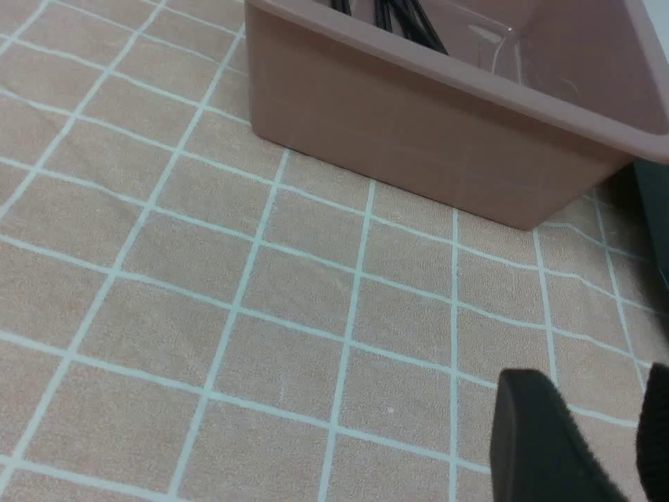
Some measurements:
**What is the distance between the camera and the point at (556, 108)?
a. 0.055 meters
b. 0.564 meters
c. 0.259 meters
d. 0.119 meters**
c. 0.259 meters

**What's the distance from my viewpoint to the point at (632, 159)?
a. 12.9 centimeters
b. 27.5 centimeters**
b. 27.5 centimeters

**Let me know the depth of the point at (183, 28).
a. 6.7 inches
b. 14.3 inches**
b. 14.3 inches

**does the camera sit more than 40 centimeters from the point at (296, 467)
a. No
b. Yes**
a. No

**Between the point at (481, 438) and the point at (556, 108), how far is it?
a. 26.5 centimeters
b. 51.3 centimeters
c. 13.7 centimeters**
c. 13.7 centimeters

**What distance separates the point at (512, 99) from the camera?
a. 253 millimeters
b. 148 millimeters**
a. 253 millimeters

